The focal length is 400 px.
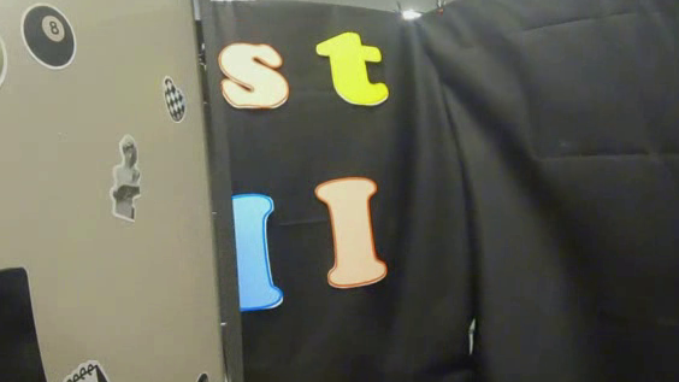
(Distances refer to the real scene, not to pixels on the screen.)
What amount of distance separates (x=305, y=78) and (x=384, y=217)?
46.4 centimetres

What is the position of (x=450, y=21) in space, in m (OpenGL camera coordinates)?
(0.411, 0.617, -1.114)

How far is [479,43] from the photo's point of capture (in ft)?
3.384

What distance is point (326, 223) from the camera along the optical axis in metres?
0.952

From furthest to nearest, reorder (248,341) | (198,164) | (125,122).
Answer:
(248,341) > (198,164) > (125,122)

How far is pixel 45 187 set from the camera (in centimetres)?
14.7

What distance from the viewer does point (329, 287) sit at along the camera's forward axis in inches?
36.27

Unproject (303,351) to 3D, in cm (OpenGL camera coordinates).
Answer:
(-6.7, -43.6, -86.5)

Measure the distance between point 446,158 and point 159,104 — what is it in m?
0.911

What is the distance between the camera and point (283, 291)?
0.871m

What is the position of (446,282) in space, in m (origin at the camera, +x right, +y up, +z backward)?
(0.300, -0.256, -0.993)

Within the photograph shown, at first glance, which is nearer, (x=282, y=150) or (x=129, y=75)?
(x=129, y=75)

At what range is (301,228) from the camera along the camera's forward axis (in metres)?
0.922

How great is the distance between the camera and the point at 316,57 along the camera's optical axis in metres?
1.060

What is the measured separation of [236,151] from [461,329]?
782 millimetres

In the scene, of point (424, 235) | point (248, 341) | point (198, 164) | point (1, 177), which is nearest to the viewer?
point (1, 177)

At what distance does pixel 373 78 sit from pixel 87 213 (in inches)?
41.20

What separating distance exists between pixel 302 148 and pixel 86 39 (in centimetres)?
77.9

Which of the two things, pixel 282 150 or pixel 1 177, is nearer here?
pixel 1 177

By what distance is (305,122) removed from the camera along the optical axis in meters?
0.991

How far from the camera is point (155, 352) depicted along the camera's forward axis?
0.232 m

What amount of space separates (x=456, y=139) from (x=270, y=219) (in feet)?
1.965
